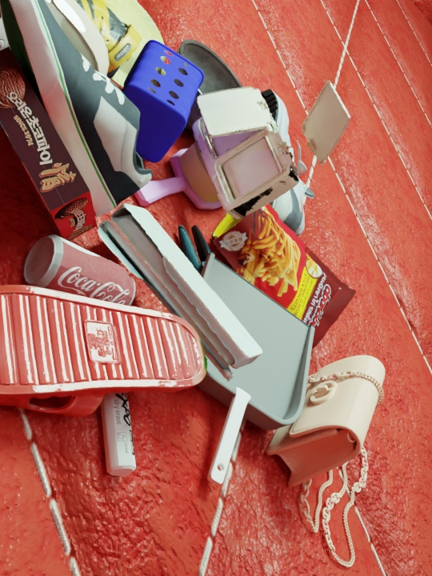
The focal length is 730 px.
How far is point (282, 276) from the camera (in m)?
0.93
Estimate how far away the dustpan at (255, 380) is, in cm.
78.7
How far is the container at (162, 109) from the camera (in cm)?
88.1
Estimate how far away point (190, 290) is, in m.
0.69
